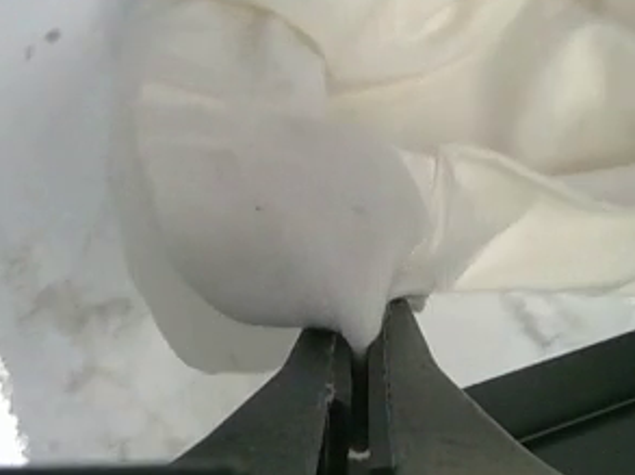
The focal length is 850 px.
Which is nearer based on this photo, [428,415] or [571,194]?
[428,415]

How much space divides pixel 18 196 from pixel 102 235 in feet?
0.114

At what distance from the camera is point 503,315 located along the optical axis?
1.224 ft

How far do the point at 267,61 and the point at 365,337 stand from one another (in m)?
0.210

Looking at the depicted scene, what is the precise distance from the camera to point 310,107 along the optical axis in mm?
319

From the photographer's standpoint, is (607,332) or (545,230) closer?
(545,230)

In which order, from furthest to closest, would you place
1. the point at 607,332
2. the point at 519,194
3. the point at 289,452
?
the point at 607,332 → the point at 519,194 → the point at 289,452

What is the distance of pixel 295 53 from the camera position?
1.051 feet

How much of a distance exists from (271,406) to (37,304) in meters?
0.256

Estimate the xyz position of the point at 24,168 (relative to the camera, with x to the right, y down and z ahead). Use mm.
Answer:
(-113, -27, 335)

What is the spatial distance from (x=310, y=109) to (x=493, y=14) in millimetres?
96

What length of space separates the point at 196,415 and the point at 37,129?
0.421 ft

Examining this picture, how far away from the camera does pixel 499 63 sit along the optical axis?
0.357 meters

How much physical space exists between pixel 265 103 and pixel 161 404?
12.6 centimetres

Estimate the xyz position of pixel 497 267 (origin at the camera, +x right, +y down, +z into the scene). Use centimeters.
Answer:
(7.3, 1.2, 34.2)

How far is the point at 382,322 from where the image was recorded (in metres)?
0.129

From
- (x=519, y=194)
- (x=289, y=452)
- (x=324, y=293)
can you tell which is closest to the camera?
(x=289, y=452)

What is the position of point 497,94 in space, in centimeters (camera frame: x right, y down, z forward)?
(7.7, -6.1, 35.7)

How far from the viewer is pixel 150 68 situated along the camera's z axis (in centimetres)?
31.1

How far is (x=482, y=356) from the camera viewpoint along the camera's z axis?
14.53 inches

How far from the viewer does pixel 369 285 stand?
0.147 metres

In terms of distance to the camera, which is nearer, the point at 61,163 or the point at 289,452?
the point at 289,452

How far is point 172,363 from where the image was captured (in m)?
0.341
